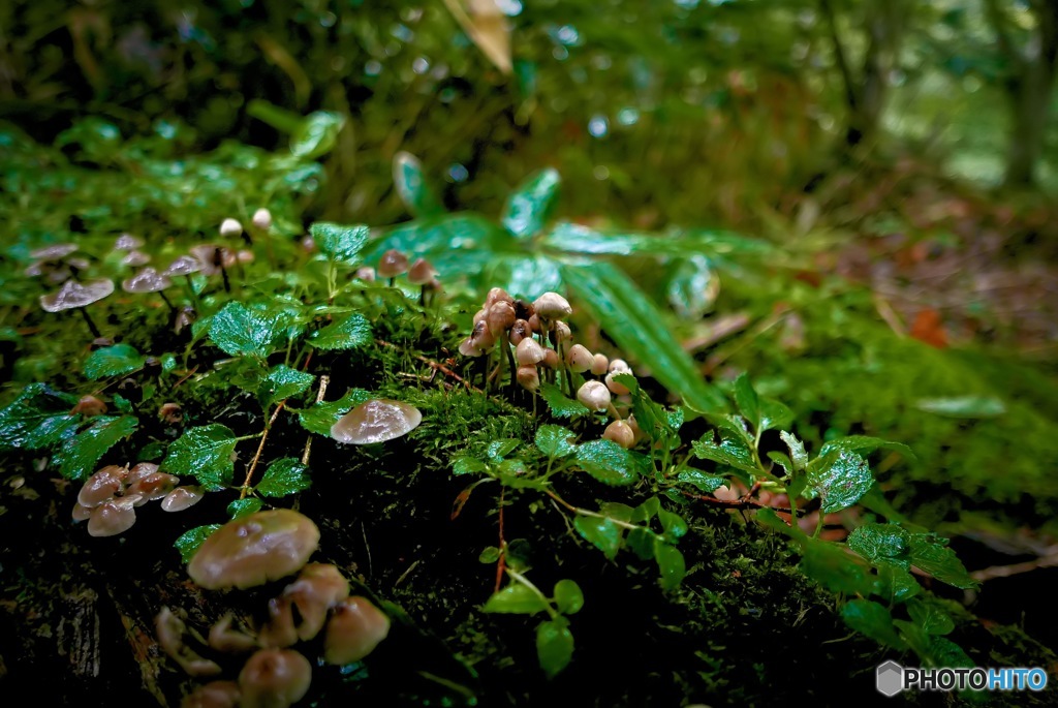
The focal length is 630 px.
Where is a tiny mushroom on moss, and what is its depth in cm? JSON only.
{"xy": [254, 549], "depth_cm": 11.6}
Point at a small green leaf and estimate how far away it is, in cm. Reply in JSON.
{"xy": [92, 444], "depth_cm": 15.1}
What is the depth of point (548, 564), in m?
0.148
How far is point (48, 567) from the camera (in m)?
0.158
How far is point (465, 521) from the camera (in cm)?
15.7
